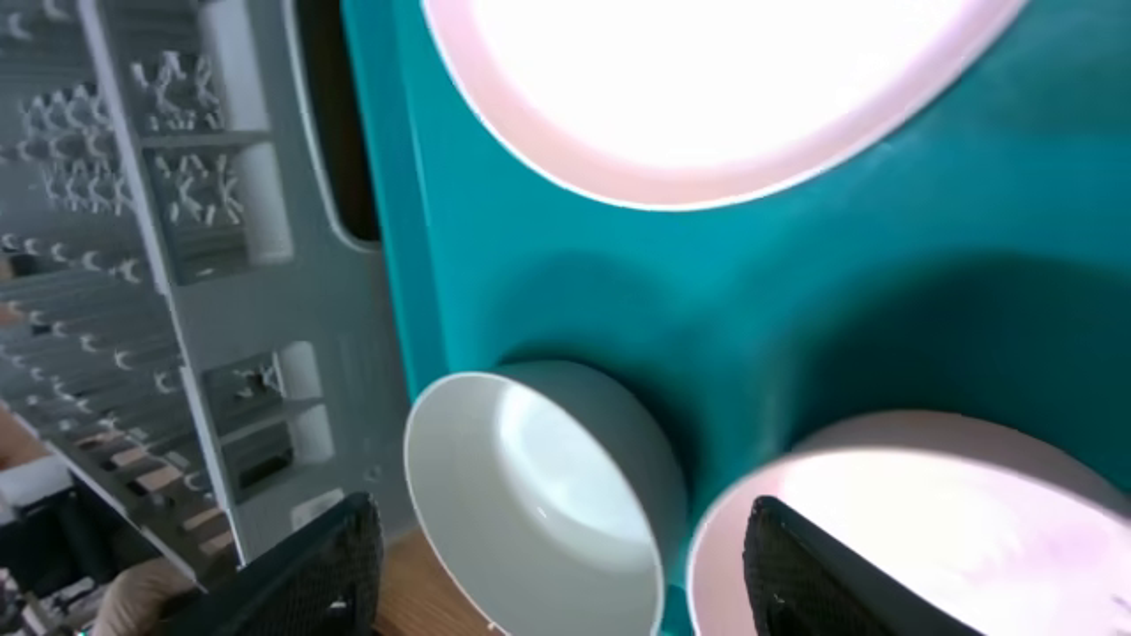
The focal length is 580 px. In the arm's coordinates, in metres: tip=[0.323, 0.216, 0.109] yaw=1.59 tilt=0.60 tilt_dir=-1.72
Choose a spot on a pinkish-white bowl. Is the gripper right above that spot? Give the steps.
Pinkish-white bowl: at (919, 529)
Spot straight below the gripper: (762, 329)
Offset right in the picture: about 0.053 m
Offset up in the picture: about -0.050 m
Picture right, in the arm's axes = (cos(yaw), sin(yaw)) = (cos(1.59), sin(1.59)) = (-0.019, 1.000)
Picture up, in the arm's axes = (-sin(yaw), cos(yaw)) = (-1.000, -0.019)
Move = offset right * picture right + offset up * picture up = 0.053 * (-0.019, 1.000) + (-0.050) * (-1.000, -0.019) = (0.049, 0.054) m
Target = tip + move = (0.323, 0.216) + (0.049, 0.054) = (0.372, 0.270) m
Length of the move = sqrt(0.049^2 + 0.054^2) = 0.073 m
Lined up (within 0.02 m)? 0.073 >= 0.02, so no
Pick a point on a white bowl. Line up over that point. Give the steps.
White bowl: at (529, 495)
Spot straight below the gripper: (762, 329)
Offset right in the picture: about -0.094 m
Offset up in the picture: about -0.101 m
Picture right, in the arm's axes = (cos(yaw), sin(yaw)) = (cos(1.59), sin(1.59)) = (-0.019, 1.000)
Picture up, in the arm's axes = (-sin(yaw), cos(yaw)) = (-1.000, -0.019)
Move = offset right * picture right + offset up * picture up = -0.094 * (-0.019, 1.000) + (-0.101) * (-1.000, -0.019) = (0.103, -0.092) m
Target = tip + move = (0.323, 0.216) + (0.103, -0.092) = (0.426, 0.124) m
Length of the move = sqrt(0.103^2 + (-0.092)^2) = 0.138 m
Lined up before moving (within 0.02 m)? 0.138 >= 0.02, so no
